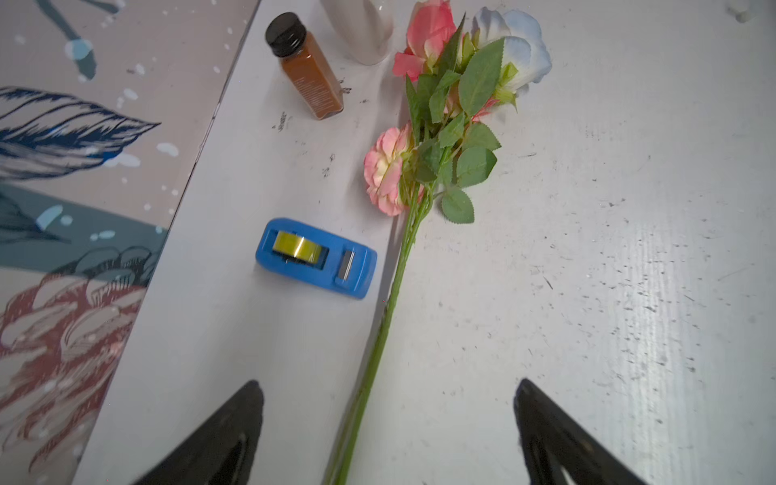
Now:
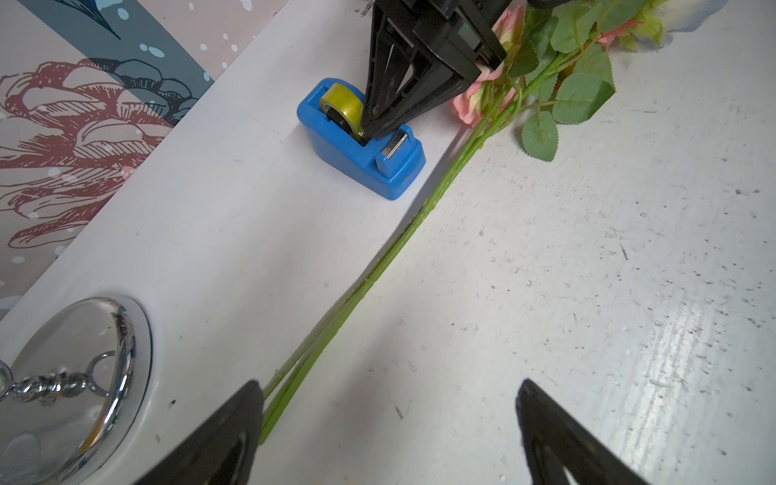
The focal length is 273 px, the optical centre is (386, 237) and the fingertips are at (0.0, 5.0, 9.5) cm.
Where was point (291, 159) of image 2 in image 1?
[263, 288]
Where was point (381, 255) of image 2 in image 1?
[370, 353]
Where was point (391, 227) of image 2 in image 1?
[368, 323]
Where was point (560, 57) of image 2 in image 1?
[449, 149]
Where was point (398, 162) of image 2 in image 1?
[355, 275]
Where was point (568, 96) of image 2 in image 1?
[465, 168]
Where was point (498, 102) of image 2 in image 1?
[414, 197]
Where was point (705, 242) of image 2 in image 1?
[600, 254]
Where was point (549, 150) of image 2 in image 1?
[468, 214]
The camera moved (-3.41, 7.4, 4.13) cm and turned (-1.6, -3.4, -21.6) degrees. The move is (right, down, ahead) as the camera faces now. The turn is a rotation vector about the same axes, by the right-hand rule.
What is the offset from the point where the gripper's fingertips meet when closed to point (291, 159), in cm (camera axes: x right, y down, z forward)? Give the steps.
In image 1: (263, 288)
Lens distortion: small, but non-square pixels can throw off triangulation
Depth by eye ≈ 29.6 cm
Right of the camera ≈ -10.3 cm
Down from the camera ≈ -7.9 cm
Offset = (right, down, depth) - fingertips = (-10.3, -7.9, 29.6) - (0.0, 5.0, 9.5) = (-10.3, -12.9, 20.1) cm
Would the fingertips close on that exact spot? no
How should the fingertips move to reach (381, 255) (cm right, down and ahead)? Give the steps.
In image 1: (370, 353)
Lens distortion: small, but non-square pixels can throw off triangulation
Depth by eye ≈ 23.2 cm
Right of the camera = (x - centre x) · depth / focal length = (381 - 386) · 23.2 / 273 = -0.4 cm
Down from the camera = (y - centre y) · depth / focal length = (255 - 237) · 23.2 / 273 = 1.5 cm
Offset = (right, down, depth) - fingertips = (-0.4, 1.5, 23.2) - (0.0, 5.0, 9.5) = (-0.4, -3.5, 13.7) cm
Would the fingertips close on that exact spot? no
